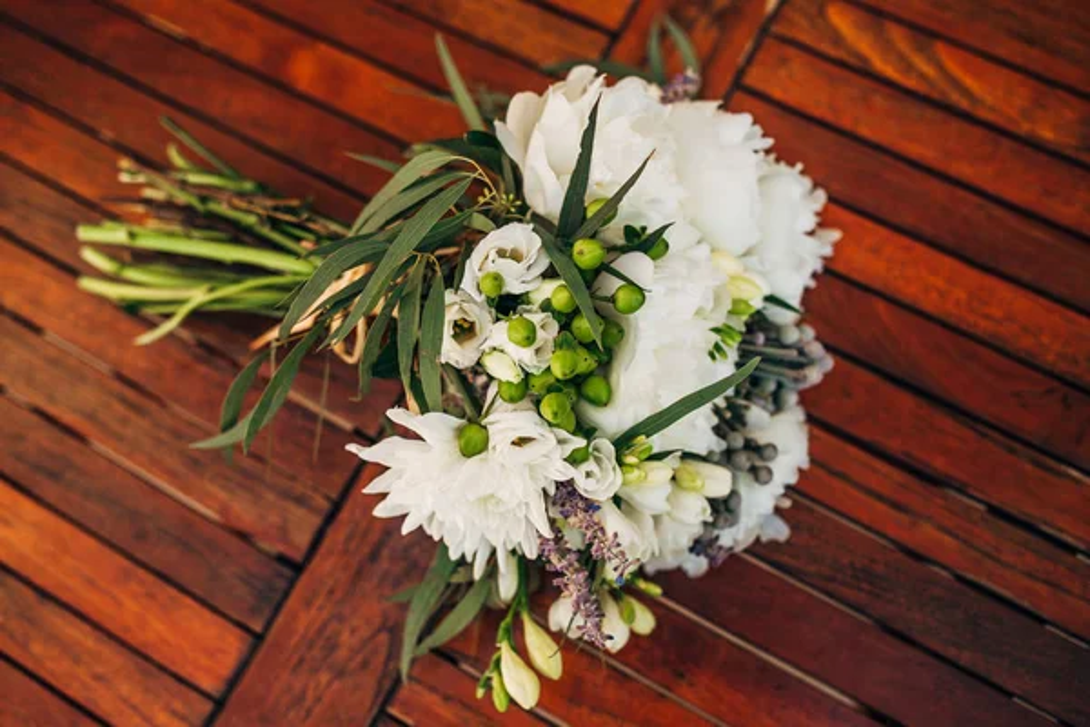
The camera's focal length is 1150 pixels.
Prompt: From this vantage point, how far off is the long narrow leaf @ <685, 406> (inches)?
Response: The long narrow leaf @ <685, 406> sits about 21.8 inches away.

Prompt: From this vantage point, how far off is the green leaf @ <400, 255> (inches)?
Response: The green leaf @ <400, 255> sits about 22.3 inches away.

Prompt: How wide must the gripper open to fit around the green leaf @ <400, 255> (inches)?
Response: 0.4 inches wide.

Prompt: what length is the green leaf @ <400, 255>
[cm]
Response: Maybe 10.3 centimeters.

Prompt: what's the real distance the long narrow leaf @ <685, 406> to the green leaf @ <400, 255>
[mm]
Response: Around 158 millimeters.

